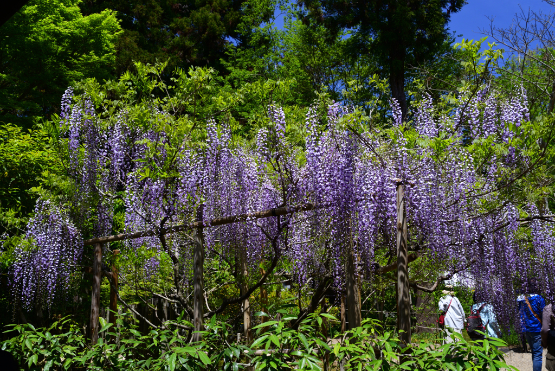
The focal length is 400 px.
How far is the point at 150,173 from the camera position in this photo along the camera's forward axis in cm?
443

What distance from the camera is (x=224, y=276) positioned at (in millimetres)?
6477

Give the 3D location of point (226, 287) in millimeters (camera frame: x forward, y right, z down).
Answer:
(7191, -912, 1830)

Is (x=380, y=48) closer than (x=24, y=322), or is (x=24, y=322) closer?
(x=24, y=322)

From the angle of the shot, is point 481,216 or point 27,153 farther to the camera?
point 27,153

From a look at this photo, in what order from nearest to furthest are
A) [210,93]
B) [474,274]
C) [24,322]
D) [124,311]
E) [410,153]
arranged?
1. [410,153]
2. [474,274]
3. [24,322]
4. [124,311]
5. [210,93]

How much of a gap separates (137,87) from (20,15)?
6874mm

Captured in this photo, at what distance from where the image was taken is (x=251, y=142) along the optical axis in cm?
513

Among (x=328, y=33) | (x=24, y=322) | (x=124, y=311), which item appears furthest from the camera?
(x=328, y=33)

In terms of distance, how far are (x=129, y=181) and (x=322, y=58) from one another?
12148mm

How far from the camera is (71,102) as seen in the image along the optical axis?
6.30 meters

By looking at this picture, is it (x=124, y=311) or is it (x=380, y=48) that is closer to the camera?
(x=124, y=311)

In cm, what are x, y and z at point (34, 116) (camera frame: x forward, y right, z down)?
(1037, -630, -179)

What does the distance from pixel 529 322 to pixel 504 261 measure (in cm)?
97

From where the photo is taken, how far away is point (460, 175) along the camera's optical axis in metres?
4.49

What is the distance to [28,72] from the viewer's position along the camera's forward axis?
418 inches

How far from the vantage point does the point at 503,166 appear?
15.1ft

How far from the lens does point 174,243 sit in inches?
220

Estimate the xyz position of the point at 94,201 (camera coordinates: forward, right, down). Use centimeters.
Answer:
(591, -271, 24)

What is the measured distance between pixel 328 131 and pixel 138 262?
4061mm

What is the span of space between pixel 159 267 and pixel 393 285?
5376 mm

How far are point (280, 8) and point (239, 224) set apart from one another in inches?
556

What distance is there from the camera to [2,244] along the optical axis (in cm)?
638
